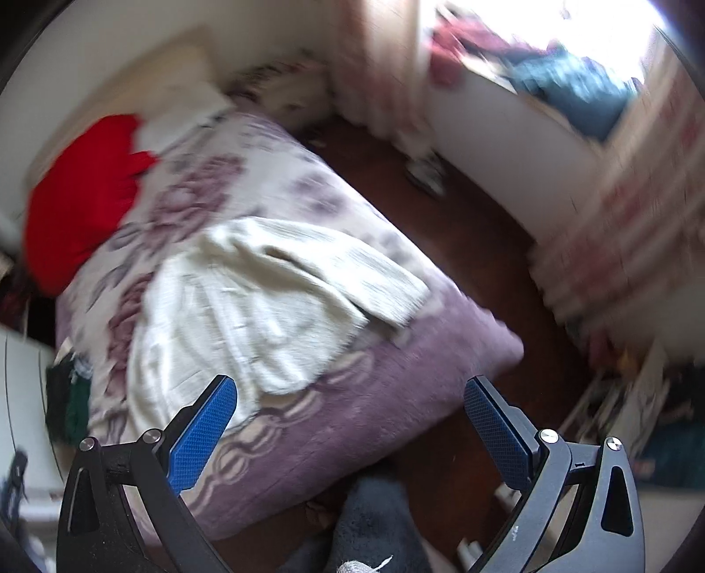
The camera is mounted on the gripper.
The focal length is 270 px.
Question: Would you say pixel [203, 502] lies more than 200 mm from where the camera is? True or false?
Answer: true

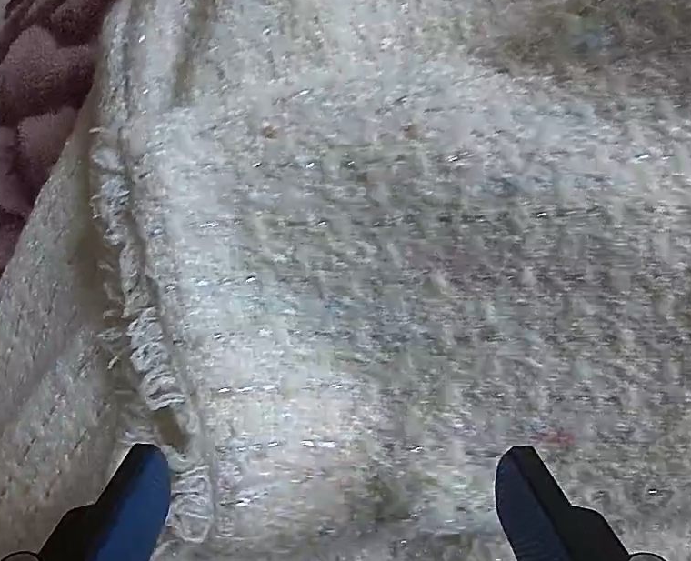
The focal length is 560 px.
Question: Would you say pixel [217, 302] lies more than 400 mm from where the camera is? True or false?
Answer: false

